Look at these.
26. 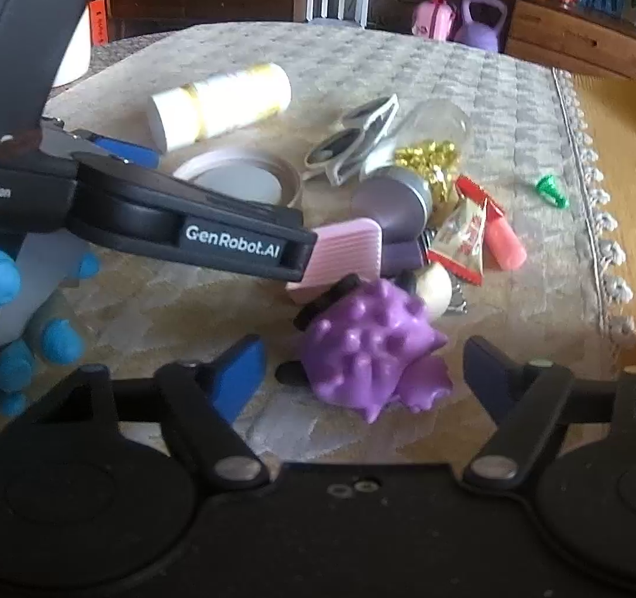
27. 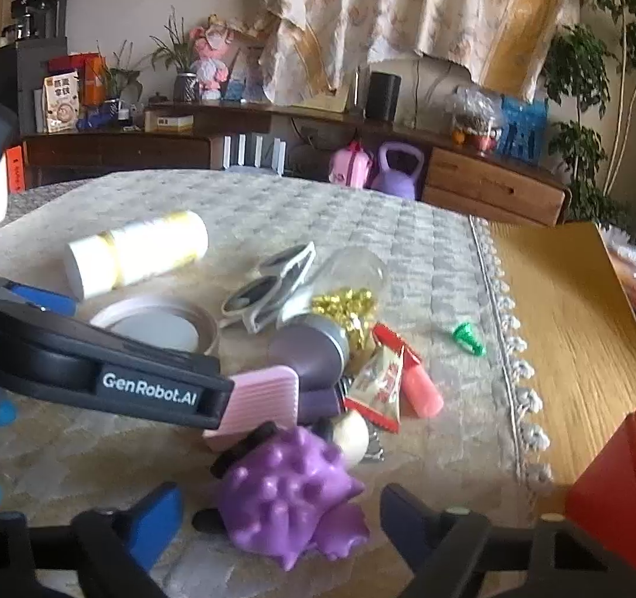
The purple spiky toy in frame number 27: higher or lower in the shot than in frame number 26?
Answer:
lower
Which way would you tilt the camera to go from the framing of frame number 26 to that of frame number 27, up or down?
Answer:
up
